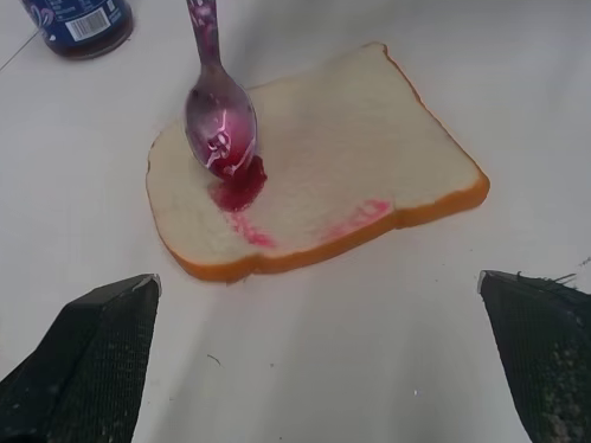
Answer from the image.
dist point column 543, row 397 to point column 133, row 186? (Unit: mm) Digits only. 198
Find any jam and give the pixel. column 239, row 186
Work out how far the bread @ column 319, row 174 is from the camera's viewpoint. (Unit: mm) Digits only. 208
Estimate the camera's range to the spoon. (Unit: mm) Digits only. 183
